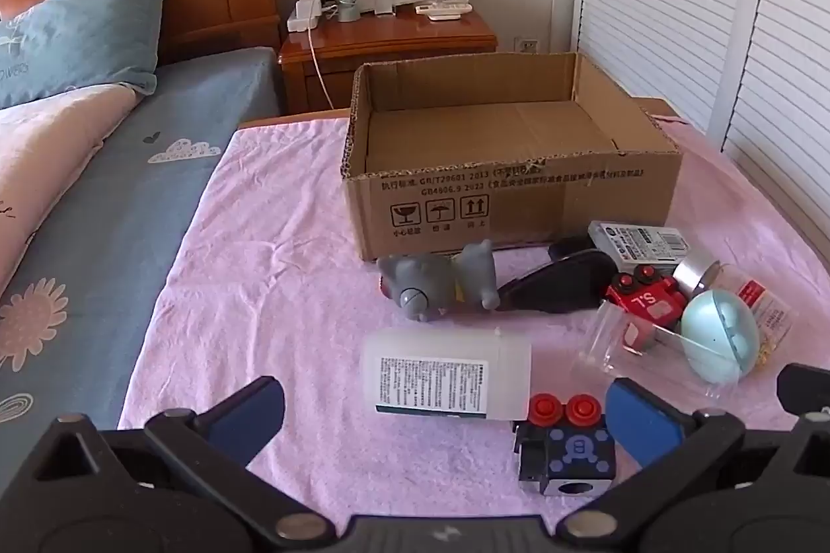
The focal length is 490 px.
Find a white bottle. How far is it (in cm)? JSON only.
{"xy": [419, 368], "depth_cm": 22.8}
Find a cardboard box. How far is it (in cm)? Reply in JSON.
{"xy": [501, 147], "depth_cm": 46.0}
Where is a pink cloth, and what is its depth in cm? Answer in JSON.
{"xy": [269, 290], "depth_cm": 34.8}
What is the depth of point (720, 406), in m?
0.261
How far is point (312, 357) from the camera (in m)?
0.304
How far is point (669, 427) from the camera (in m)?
0.099
